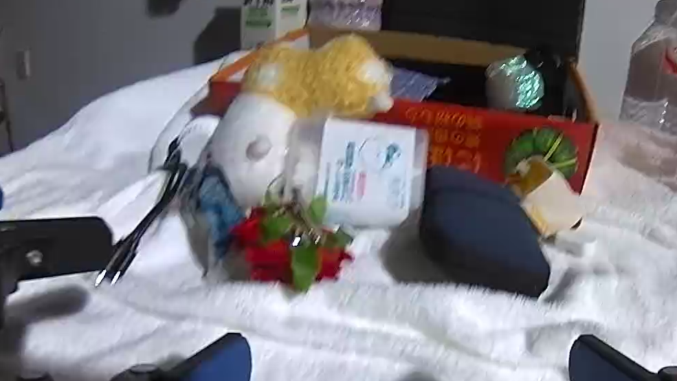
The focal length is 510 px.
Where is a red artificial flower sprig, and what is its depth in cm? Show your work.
Location: (286, 245)
Opposite edges: (247, 263), (328, 229)
Apparent span = √((328 − 247)² + (263 − 229)²) = 88 px
Real span ≈ 4.5 cm
Distance from the camera = focal length × real span ÷ apparent span = 510 × 4.5 ÷ 88 = 26.1 cm
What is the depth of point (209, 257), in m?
0.271
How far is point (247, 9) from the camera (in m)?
0.679
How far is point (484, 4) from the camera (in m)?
0.617
